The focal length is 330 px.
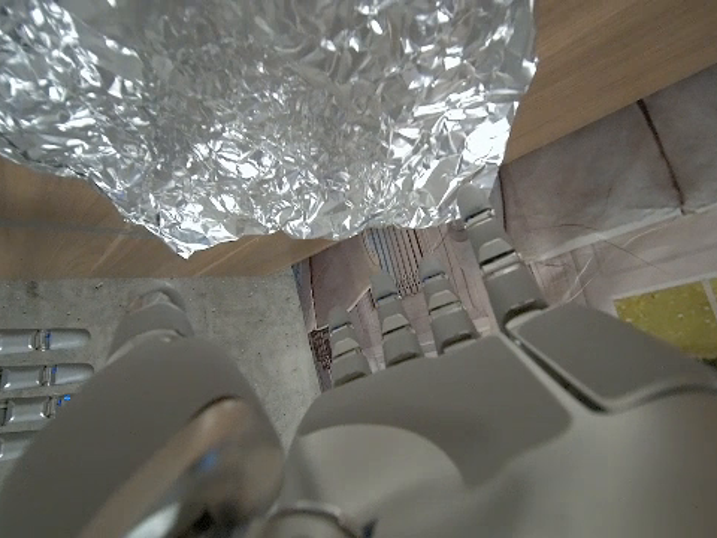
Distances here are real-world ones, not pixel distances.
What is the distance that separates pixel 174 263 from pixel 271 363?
29.7 centimetres

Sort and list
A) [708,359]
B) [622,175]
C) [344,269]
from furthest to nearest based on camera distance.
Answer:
1. [344,269]
2. [622,175]
3. [708,359]

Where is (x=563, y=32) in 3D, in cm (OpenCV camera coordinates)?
(14.9, -15.8, 24.4)

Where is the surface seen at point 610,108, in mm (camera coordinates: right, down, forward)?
(272, -159, 361)

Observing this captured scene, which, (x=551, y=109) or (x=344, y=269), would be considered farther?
(x=344, y=269)

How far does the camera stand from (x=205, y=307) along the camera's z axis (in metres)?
0.682

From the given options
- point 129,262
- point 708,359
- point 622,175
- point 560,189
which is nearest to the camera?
point 708,359

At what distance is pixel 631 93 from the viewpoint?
0.340m

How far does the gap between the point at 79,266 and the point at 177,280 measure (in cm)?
17.7

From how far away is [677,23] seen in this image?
258 mm

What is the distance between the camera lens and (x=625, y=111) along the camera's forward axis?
37.1 cm

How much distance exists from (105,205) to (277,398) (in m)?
0.517

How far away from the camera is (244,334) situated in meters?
0.722

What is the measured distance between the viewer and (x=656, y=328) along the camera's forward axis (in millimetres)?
345

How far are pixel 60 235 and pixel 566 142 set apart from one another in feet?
1.996

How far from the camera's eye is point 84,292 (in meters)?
0.554

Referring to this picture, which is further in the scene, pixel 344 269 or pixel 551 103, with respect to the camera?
pixel 344 269

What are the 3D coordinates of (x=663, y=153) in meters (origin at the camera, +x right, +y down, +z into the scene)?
(0.318, -0.110, 0.346)

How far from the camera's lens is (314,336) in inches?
28.03

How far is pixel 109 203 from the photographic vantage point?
0.344 m

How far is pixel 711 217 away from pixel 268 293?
0.729 m

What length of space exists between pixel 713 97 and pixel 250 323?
2.505 ft

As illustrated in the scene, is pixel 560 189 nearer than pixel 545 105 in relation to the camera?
No
